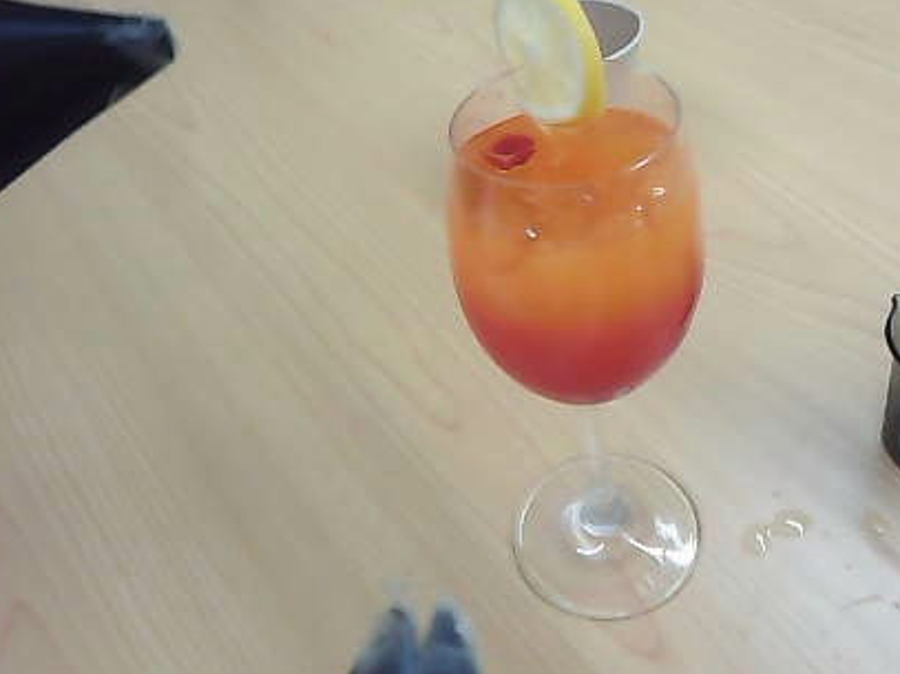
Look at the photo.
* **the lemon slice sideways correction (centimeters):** 1.3 right
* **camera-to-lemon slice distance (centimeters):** 29.1
